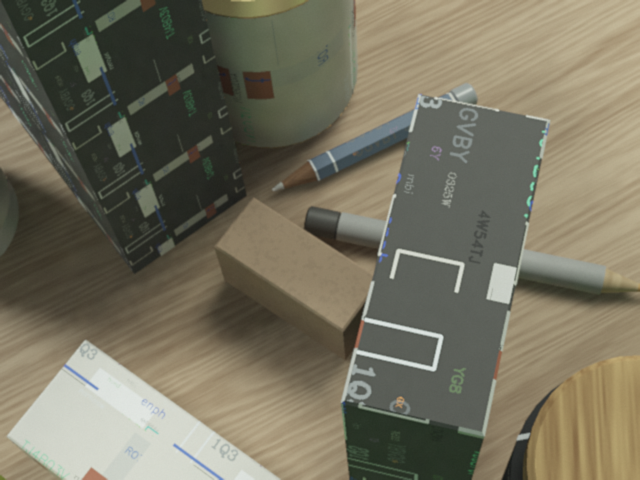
Estimate the distance from the camera to the box @ (441,293). Use a full sentence.

Relative to the camera, the box @ (441,293) sits at a depth of 33.4 centimetres.

Length of the straight line joining the box @ (441,293) and the pencil @ (366,144)? Use a full sentence.

Between the box @ (441,293) and the pencil @ (366,144), the distance is 21.4 centimetres.

Compute the depth of the pencil @ (366,144) in camera coordinates. Tell me briefly.

The camera is separated from the pencil @ (366,144) by 54.2 centimetres.

how far is it pixel (53,428) to pixel (229,450)
Use a full sentence.

Measured in 3D, the distance from pixel (53,428) to pixel (229,450) is 6.5 centimetres.

In this picture, how far from the camera is pixel (229,450)? Tell me briefly.

The depth of pixel (229,450) is 47.0 centimetres.

Distance of pixel (284,319) from the lens? Tell me briefly.

From the lens, pixel (284,319) is about 52.2 centimetres away.

Guess how far pixel (53,428) is from the lens. Tell me briefly.

The distance from the camera to pixel (53,428) is 47.6 centimetres.

